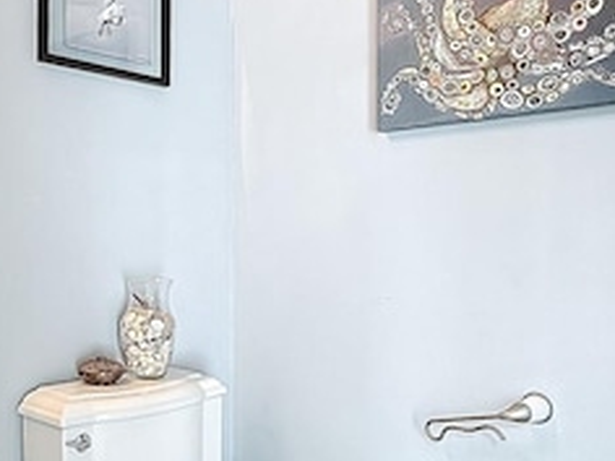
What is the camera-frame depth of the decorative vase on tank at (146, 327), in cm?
165.7
